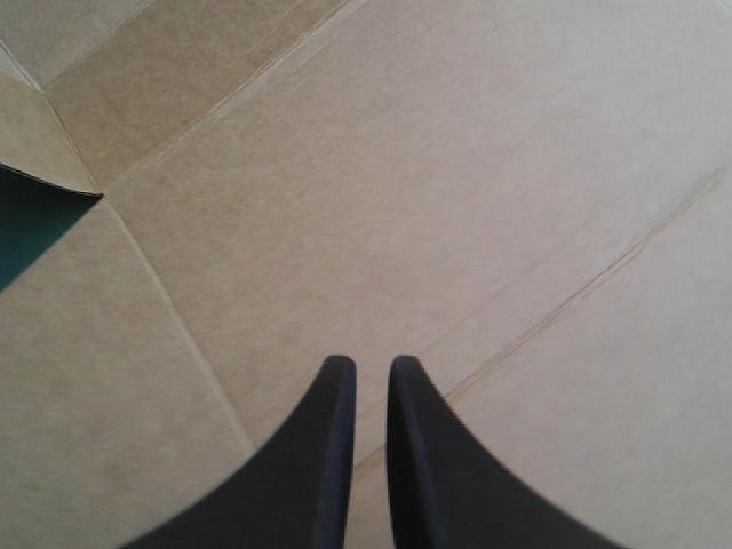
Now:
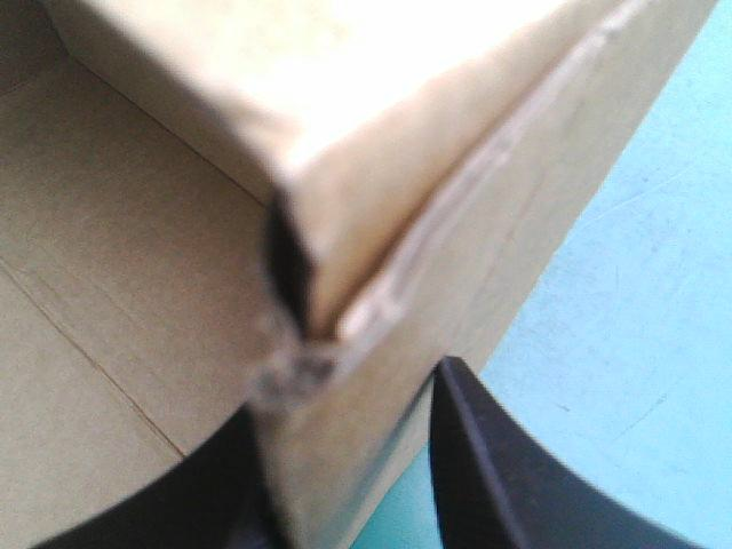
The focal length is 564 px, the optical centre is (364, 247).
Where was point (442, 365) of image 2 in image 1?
on the gripper
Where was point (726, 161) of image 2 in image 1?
out of view
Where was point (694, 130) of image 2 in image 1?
out of view
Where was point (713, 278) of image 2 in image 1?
out of view
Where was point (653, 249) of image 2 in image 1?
out of view
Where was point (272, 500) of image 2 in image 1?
on the gripper
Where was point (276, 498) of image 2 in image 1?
on the gripper
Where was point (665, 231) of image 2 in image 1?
out of view
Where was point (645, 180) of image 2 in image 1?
out of view
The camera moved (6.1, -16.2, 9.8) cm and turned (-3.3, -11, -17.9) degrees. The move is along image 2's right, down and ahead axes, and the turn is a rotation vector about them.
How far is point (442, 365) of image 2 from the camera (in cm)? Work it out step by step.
Match in image 1: it moves with the camera, so can't triangulate
Estimated depth ≈ 11.4 cm
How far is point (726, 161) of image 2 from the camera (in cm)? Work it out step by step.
Match in image 1: out of view, so can't triangulate
Estimated depth ≈ 27.1 cm
